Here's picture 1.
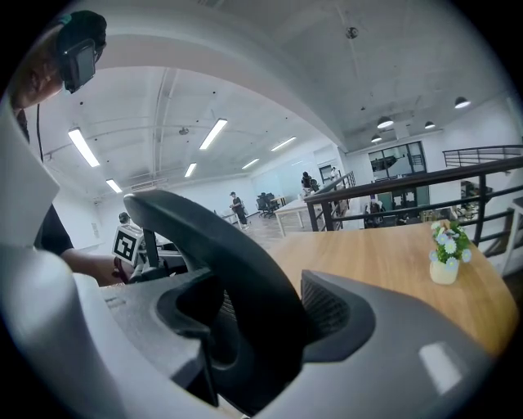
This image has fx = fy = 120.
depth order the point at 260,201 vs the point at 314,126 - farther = point at 260,201
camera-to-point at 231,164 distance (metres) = 6.0
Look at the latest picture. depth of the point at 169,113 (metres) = 2.1
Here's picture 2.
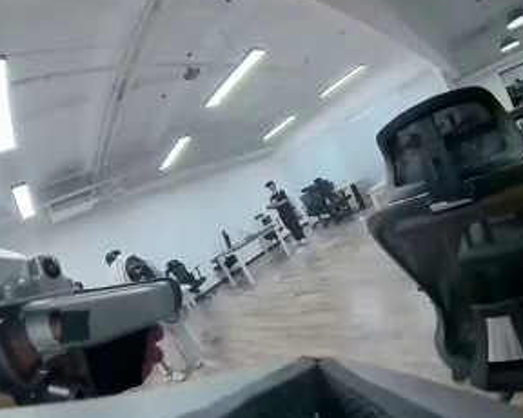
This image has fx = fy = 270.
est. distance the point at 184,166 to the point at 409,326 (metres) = 6.0
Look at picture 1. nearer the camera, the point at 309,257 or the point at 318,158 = point at 309,257
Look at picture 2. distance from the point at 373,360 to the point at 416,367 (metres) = 0.3
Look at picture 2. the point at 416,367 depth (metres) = 1.3
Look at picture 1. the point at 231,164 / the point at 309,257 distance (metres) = 6.2
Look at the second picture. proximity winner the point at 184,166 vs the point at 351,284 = point at 351,284
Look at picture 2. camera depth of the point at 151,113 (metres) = 5.0
